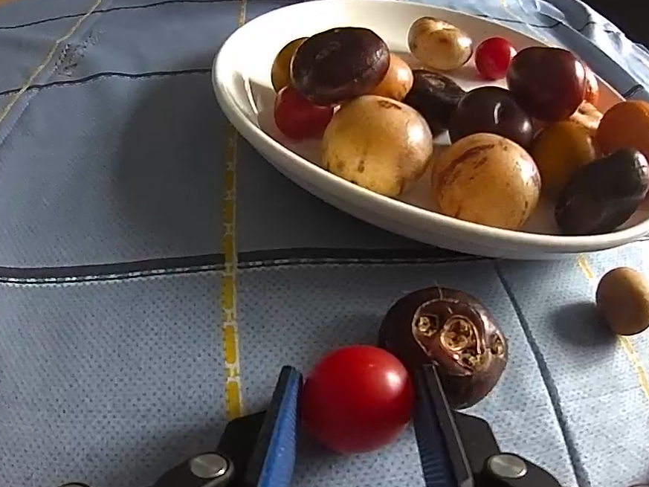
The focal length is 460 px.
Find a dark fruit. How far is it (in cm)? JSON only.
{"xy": [447, 330], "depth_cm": 13.5}
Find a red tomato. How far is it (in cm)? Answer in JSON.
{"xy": [356, 397], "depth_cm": 11.1}
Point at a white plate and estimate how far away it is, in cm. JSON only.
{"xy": [542, 239], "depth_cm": 14.5}
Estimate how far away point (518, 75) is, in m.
0.193
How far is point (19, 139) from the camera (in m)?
0.200
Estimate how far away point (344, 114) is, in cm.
17.0
